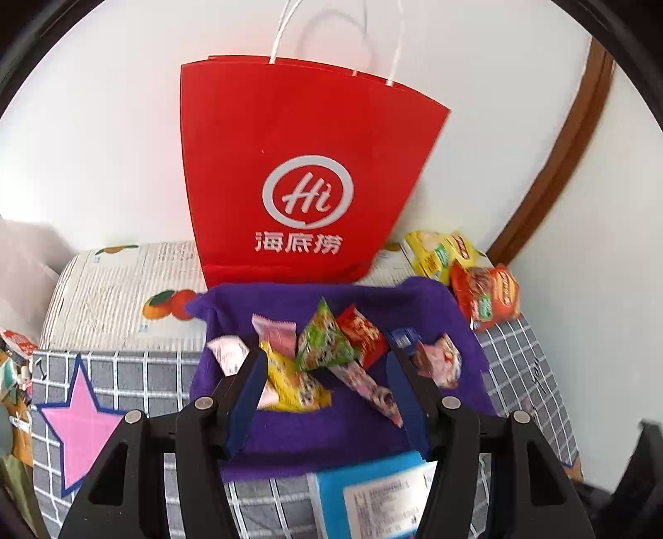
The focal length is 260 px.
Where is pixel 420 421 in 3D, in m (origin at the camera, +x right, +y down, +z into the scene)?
(0.030, 0.043, 0.070)

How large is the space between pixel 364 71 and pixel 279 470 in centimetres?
43.2

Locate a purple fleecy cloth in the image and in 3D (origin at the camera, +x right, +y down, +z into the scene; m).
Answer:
[290,440], at (-0.037, 0.154, 0.224)

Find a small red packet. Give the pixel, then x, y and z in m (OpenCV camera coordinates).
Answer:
[362,334], at (0.043, 0.056, 0.303)

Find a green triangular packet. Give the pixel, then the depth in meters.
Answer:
(321, 340), 0.241 meters

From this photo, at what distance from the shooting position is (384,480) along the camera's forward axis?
0.550 feet

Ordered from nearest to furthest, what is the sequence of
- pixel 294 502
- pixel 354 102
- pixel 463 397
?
1. pixel 354 102
2. pixel 294 502
3. pixel 463 397

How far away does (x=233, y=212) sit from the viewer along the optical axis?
223 millimetres

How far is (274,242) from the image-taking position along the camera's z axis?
0.27 meters

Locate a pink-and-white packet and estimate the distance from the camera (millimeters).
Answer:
(441, 361), 268 millimeters

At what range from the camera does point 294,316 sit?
30.6cm

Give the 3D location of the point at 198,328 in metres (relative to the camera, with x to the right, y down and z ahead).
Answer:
(-0.155, 0.049, 0.277)

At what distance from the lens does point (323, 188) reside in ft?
0.72

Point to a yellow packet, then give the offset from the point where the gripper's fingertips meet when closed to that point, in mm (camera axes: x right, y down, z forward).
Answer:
(290, 384), offset (-33, 51, 85)

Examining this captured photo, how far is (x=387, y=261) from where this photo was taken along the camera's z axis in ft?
1.41

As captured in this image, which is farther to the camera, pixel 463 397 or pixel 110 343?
pixel 463 397

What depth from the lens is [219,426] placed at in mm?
65

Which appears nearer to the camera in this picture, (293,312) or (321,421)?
(321,421)

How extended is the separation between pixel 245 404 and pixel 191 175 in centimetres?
18.8

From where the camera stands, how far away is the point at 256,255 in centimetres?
27.9

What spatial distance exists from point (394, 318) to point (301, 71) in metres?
0.30

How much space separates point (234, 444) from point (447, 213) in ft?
1.72
